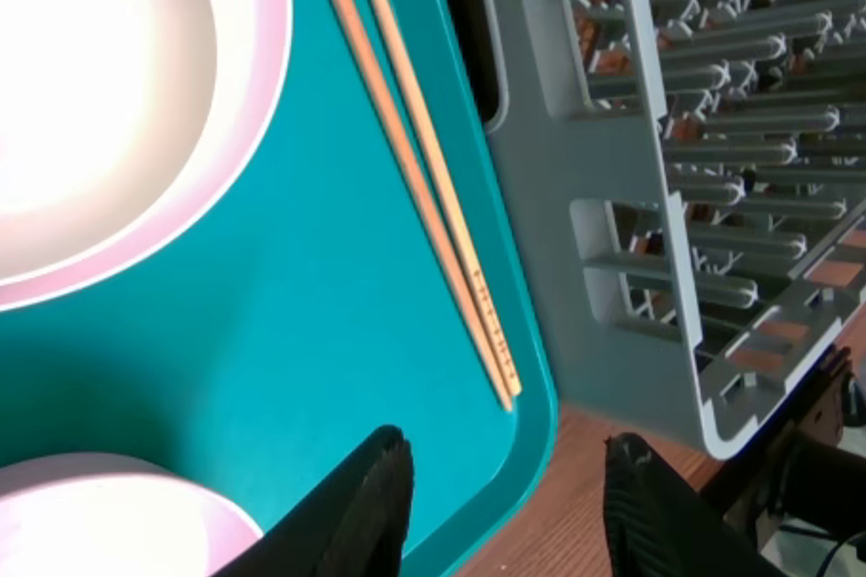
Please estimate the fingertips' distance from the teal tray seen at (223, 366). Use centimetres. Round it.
17 centimeters
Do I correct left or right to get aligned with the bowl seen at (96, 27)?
Left
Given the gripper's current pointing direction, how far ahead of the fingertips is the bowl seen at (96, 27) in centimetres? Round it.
12 centimeters
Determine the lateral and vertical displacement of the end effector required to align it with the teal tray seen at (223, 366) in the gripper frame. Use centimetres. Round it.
Left by 10 centimeters, down by 7 centimeters
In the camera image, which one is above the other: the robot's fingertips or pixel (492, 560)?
The robot's fingertips
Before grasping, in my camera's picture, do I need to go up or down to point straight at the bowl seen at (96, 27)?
Up
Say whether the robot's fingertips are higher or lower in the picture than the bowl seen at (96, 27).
Lower
